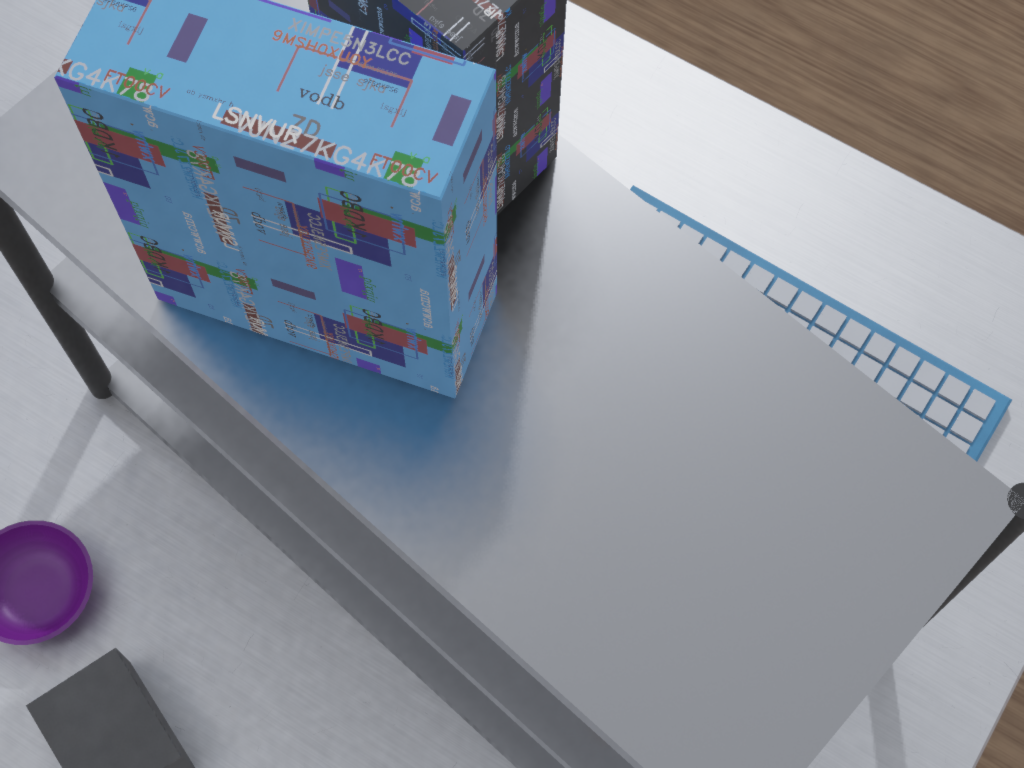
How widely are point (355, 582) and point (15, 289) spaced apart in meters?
0.328

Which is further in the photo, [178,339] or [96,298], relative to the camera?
[96,298]

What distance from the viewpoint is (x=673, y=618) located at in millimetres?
715

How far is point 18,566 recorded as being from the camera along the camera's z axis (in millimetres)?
1043

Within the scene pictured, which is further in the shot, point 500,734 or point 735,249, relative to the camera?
point 735,249

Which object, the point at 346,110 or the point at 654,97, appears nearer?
the point at 346,110

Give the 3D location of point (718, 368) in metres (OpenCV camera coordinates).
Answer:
(0.098, -0.007, 0.761)

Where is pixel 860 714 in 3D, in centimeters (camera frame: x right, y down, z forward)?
(22.1, 20.9, 101.5)

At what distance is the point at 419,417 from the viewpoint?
0.750 meters

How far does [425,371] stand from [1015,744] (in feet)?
3.694

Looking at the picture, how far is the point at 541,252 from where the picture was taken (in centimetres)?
78.3

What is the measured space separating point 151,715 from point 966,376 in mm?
577

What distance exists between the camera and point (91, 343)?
40.46 inches

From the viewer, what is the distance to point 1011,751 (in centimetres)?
163.7

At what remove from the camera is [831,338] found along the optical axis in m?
1.094

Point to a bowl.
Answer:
(41, 581)

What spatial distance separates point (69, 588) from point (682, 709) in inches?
19.47

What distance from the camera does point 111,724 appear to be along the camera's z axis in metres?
0.964
